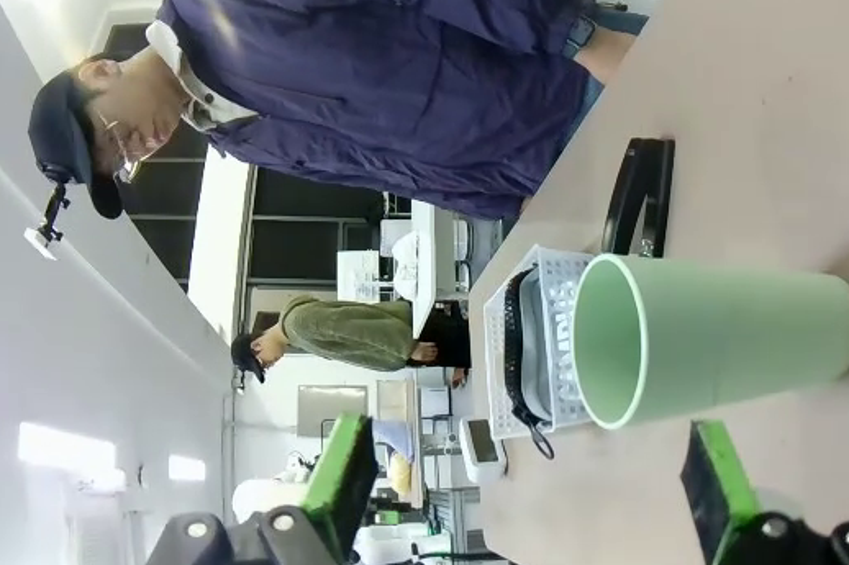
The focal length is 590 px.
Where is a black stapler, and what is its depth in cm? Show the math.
Pixel: (644, 177)
Edges: (614, 193), (669, 199)
Size in the image = √((669 − 614)² + (199 − 193)²) = 55 px
Physical size ≈ 5.2 cm
Depth = focal length × physical size ÷ size in the image = 590 × 5.2 ÷ 55 = 55.8 cm
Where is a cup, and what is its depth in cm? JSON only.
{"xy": [677, 338], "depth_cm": 25.1}
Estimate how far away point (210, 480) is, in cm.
408.9
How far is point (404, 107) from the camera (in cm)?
76.3
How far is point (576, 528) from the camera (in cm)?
71.2
